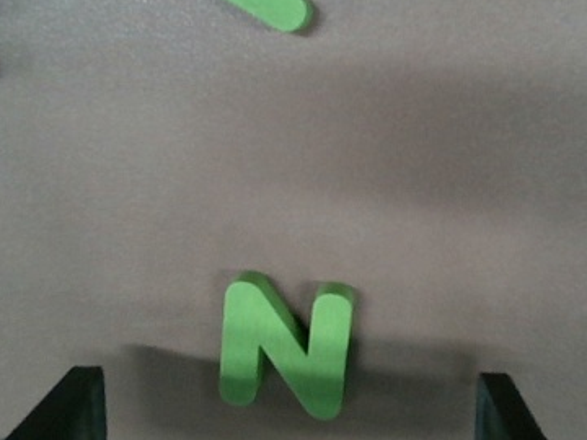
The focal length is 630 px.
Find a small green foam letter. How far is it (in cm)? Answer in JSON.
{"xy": [263, 328], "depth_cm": 14.7}
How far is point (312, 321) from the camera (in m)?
0.145
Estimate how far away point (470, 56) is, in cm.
13.8
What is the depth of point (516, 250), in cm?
14.5
